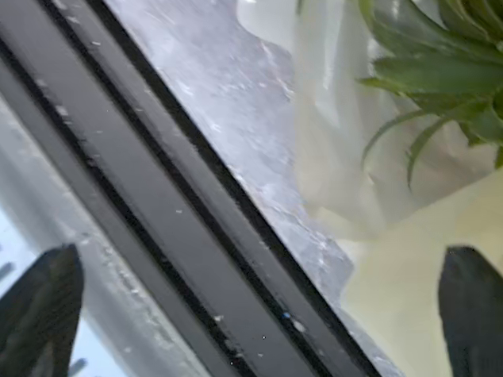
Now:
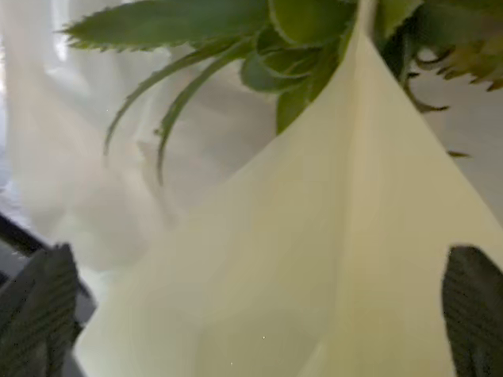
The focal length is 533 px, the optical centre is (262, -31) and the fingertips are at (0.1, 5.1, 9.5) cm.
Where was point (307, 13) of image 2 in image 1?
out of view
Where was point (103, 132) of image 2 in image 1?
[356, 155]
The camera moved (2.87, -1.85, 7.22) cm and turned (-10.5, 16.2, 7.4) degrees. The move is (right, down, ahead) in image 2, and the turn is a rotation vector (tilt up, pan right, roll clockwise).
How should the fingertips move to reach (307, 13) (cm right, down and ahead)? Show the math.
Match in image 1: out of view, so can't triangulate
Depth by eye: about 13.7 cm
Right of the camera = (x - centre x) * depth / focal length = (307 - 262) * 13.7 / 533 = 1.2 cm
Down from the camera = (y - centre y) * depth / focal length = (13 - (-31)) * 13.7 / 533 = 1.1 cm
From the fingertips = (right, down, depth) - fingertips = (1.2, 1.1, 13.7) - (0.1, 5.1, 9.5) = (1.1, -4.0, 4.2) cm
Between the fingers? no
